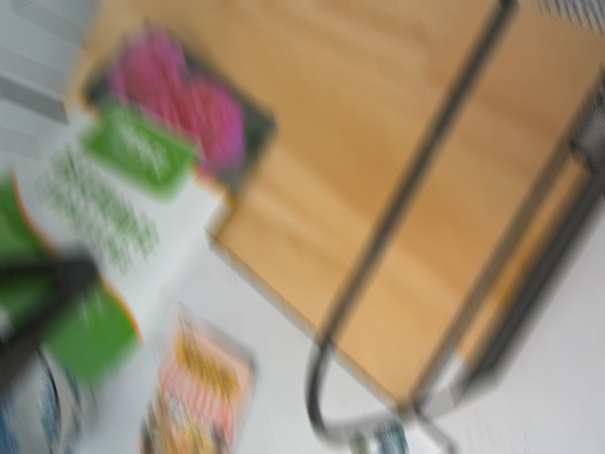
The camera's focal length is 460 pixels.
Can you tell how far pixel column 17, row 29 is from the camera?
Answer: 0.666 meters
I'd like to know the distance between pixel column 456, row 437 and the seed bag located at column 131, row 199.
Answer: 0.254 meters
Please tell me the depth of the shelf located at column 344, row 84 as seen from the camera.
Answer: 0.211 meters
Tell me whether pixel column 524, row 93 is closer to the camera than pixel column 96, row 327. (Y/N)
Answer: Y
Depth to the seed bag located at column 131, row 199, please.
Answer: 0.244 meters
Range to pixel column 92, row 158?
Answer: 0.262 meters
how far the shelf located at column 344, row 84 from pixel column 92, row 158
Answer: 0.130 meters
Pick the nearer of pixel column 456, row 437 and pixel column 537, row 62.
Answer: Pixel column 537, row 62
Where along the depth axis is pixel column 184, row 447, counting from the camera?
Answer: 0.475 meters
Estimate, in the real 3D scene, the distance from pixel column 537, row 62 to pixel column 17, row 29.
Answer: 0.662 meters
